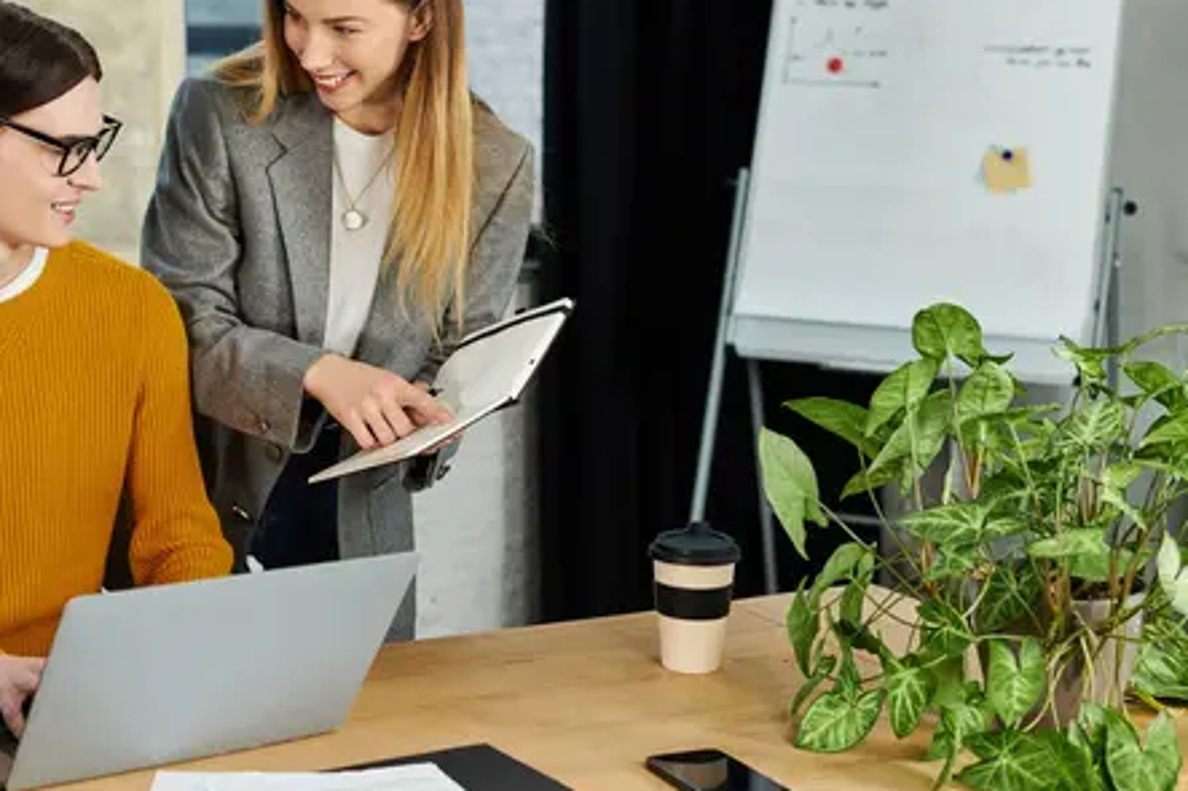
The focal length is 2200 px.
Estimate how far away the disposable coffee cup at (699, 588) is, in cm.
199.1
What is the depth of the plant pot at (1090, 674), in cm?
172.7
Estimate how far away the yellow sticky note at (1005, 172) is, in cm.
357.4
